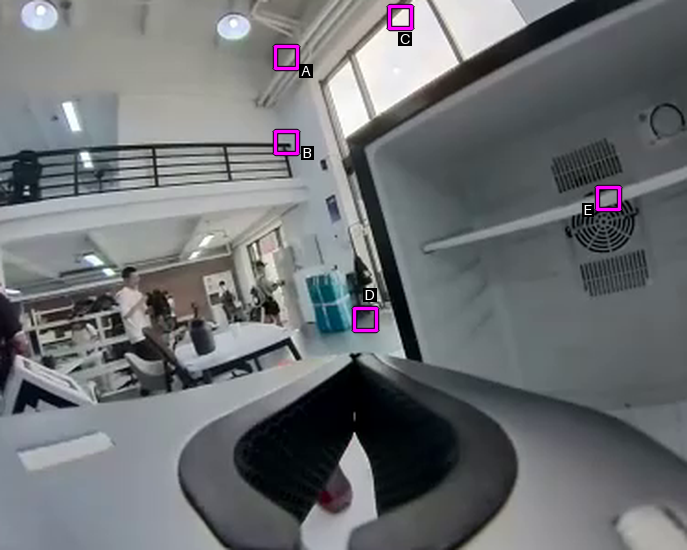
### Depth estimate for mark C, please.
294 cm

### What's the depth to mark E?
15 cm

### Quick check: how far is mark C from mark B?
318 cm

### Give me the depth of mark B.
514 cm

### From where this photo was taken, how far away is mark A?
389 cm

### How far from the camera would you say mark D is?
428 cm

